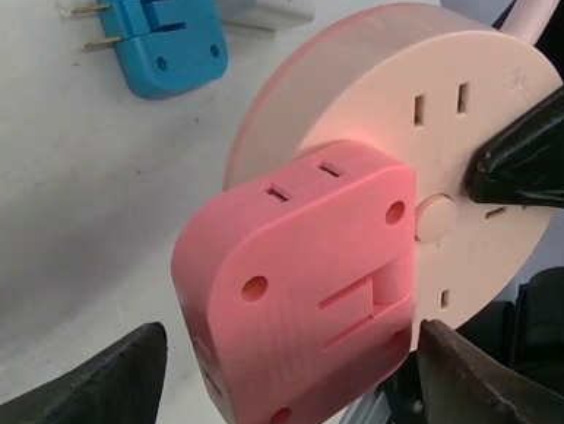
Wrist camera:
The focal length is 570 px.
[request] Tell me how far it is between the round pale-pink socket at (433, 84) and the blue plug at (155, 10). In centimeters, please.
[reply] 15.3
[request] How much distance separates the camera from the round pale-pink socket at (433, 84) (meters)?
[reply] 0.130
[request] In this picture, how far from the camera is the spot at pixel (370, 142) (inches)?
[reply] 5.1
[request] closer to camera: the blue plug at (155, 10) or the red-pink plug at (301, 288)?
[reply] red-pink plug
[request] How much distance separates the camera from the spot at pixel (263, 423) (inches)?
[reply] 4.9
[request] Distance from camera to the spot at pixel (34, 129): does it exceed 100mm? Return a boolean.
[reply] true
